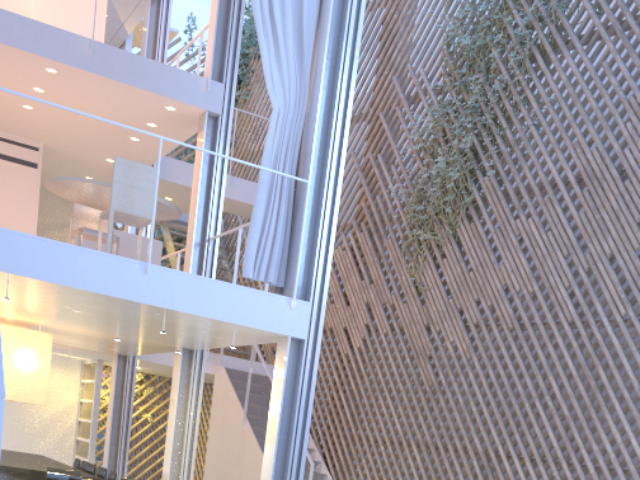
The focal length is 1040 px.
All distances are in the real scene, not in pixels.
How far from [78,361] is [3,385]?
7.21m

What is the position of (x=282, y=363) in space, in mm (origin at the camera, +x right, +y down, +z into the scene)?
(-184, 535, 5114)

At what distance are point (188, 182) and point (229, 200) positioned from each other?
1.16 ft

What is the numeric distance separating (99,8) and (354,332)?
2574 millimetres

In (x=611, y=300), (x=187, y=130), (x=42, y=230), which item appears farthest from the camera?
(x=42, y=230)

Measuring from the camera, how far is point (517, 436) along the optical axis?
6.27 m

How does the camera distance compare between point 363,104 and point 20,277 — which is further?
point 363,104

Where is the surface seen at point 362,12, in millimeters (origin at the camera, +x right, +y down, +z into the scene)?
(206, -908, 5404)

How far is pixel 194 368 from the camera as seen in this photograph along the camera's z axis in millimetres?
6829

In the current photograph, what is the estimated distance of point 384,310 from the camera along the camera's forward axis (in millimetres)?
7958

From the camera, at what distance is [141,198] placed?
507 centimetres

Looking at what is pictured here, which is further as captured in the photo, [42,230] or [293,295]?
[42,230]

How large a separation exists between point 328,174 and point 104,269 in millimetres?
1109

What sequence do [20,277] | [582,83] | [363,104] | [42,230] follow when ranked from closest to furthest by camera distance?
1. [20,277]
2. [582,83]
3. [363,104]
4. [42,230]

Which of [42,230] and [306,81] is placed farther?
[42,230]

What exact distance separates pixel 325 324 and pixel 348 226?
0.73 meters

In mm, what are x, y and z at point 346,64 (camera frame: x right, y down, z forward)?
(130, -702, 5348)

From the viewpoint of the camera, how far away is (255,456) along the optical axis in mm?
8016

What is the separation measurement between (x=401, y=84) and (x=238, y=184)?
155 cm

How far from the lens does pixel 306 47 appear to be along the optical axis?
5411 millimetres

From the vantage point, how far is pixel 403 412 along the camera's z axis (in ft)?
24.4

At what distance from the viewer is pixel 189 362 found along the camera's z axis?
271 inches

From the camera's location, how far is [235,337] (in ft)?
18.4
